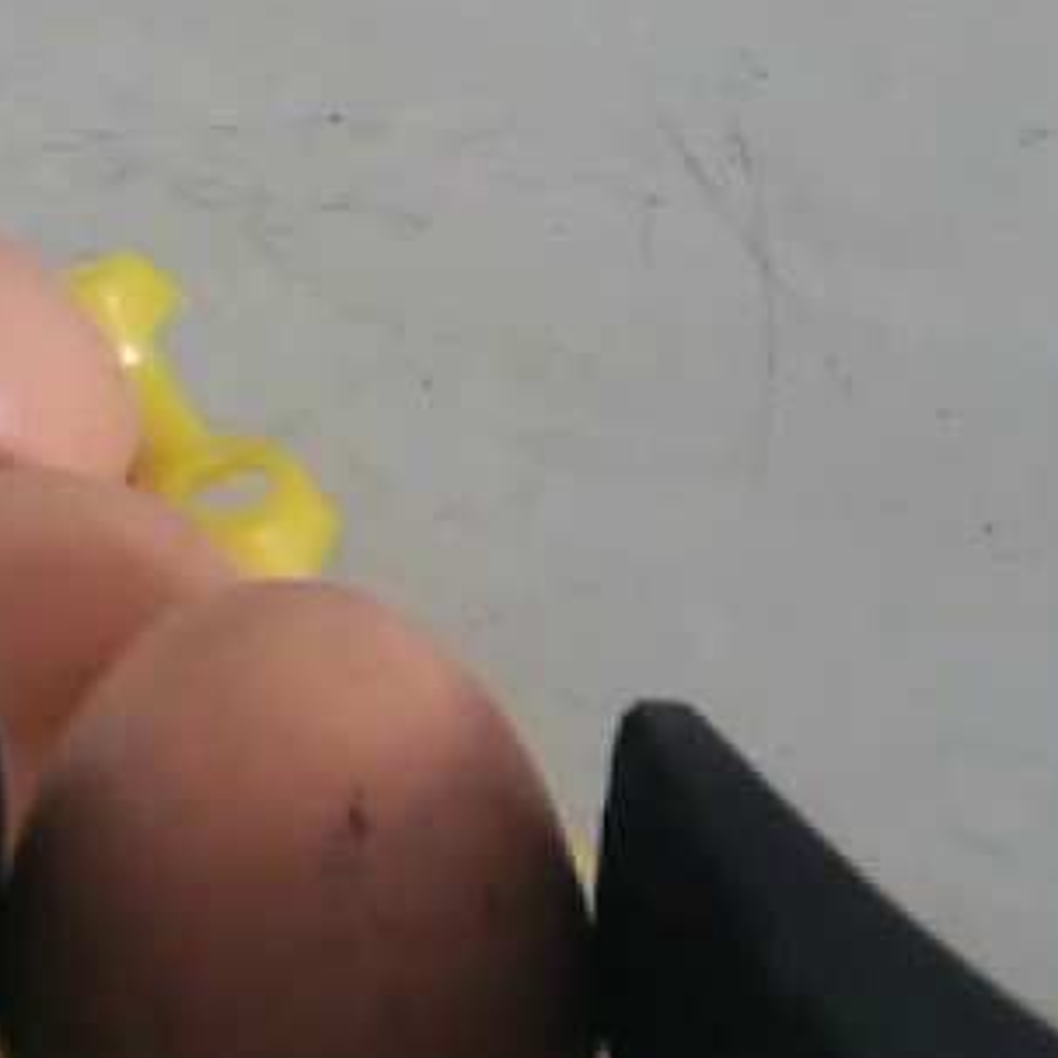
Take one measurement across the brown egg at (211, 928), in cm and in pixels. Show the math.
Real size ≈ 3.6 cm
Opposite edges: (8, 928), (588, 928)
Size in the image = 588 - 8 = 580 px
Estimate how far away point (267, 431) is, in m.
0.251
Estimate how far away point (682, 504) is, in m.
0.230
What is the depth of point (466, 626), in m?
0.221
